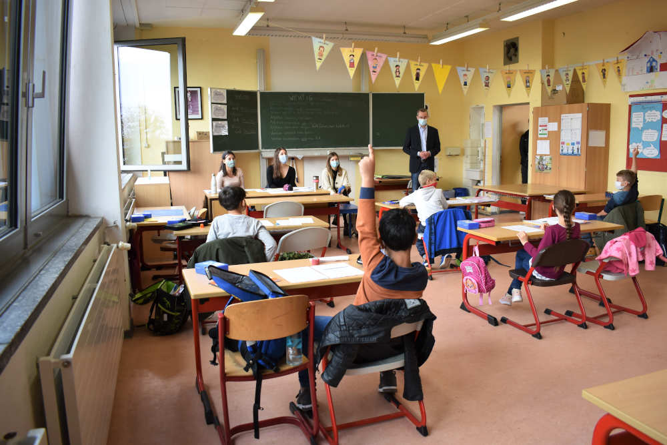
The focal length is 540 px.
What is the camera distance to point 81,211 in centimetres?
370

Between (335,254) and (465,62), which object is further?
(465,62)

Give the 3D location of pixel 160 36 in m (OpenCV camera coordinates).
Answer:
(-2.70, -2.90, 8.36)

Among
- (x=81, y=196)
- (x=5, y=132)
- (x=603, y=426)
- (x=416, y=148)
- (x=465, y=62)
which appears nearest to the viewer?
(x=603, y=426)

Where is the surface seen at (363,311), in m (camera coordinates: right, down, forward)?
(0.12, 0.37, 2.23)

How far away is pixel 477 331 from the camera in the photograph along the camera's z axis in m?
3.95

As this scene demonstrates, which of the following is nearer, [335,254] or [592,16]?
[335,254]

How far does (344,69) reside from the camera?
31.0 ft

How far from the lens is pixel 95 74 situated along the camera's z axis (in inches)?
141

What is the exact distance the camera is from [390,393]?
2938mm

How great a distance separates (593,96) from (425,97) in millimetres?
3148

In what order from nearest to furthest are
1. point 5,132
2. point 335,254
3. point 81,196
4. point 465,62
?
point 5,132, point 81,196, point 335,254, point 465,62

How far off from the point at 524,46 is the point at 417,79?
2.50 m

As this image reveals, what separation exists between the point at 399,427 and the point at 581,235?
358cm

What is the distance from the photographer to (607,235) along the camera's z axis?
575 cm

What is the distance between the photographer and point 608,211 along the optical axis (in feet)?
18.3

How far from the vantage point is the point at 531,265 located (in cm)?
381

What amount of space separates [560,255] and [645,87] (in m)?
4.51

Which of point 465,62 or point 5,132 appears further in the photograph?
point 465,62

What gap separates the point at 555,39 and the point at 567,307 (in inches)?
219

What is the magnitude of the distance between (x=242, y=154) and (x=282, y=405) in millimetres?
6647

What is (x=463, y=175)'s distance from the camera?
34.7 ft

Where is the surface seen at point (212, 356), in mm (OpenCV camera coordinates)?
(-785, 869, 3477)
